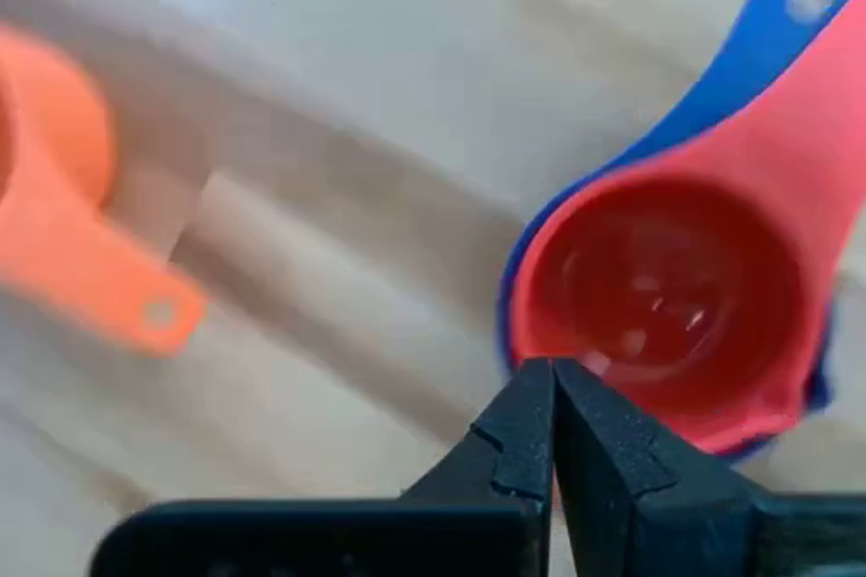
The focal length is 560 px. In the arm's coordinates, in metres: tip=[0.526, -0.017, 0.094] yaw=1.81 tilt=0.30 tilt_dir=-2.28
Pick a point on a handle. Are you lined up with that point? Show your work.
Handle: pixel (47, 246)
Where the gripper would land: (575, 320)
Offset right in the image: about -0.162 m
Offset up in the image: about 0.022 m
Image right, in the arm's axes = (cos(yaw), sin(yaw)) = (cos(1.81), sin(1.81)) = (-0.237, 0.972)
Image up, in the arm's axes = (-sin(yaw), cos(yaw)) = (-0.972, -0.237)
Move = offset right * image right + offset up * image up = -0.162 * (-0.237, 0.972) + 0.022 * (-0.972, -0.237) = (0.017, -0.163) m
Goal = tip + move = (0.526, -0.017) + (0.017, -0.163) = (0.543, -0.180) m
Distance to move = sqrt(0.017^2 + (-0.163)^2) = 0.164 m
Lined up (within 0.02 m)? 0.164 >= 0.02, so no
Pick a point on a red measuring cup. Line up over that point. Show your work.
Red measuring cup: pixel (674, 283)
Where the gripper would land: (575, 320)
Offset right in the image: about 0.030 m
Offset up in the image: about 0.011 m
Image right, in the arm's axes = (cos(yaw), sin(yaw)) = (cos(1.81), sin(1.81)) = (-0.237, 0.972)
Image up, in the arm's axes = (-sin(yaw), cos(yaw)) = (-0.972, -0.237)
Move = offset right * image right + offset up * image up = 0.030 * (-0.237, 0.972) + 0.011 * (-0.972, -0.237) = (-0.018, 0.027) m
Goal = tip + move = (0.526, -0.017) + (-0.018, 0.027) = (0.508, 0.010) m
Distance to move = sqrt((-0.018)^2 + 0.027^2) = 0.032 m
Already lined up (within 0.02 m)? 0.032 >= 0.02, so no
